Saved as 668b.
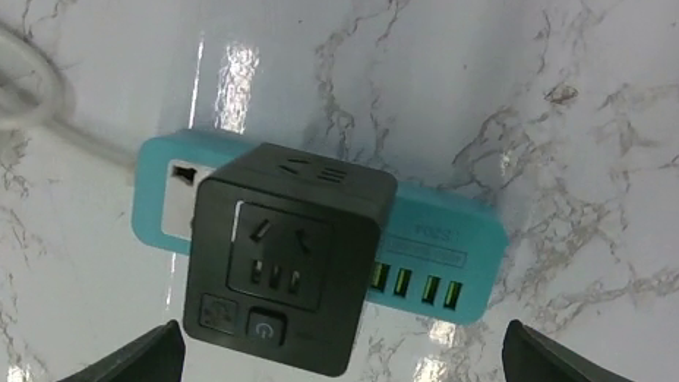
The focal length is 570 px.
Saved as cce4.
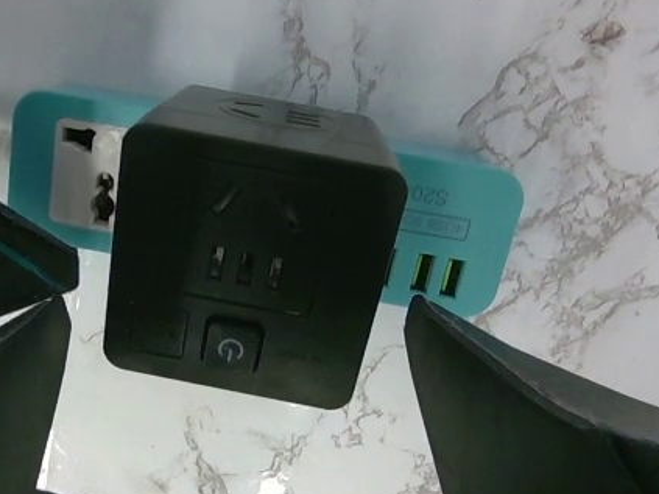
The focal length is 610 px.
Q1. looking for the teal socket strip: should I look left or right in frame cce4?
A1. right

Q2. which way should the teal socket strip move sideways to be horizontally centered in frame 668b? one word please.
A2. left

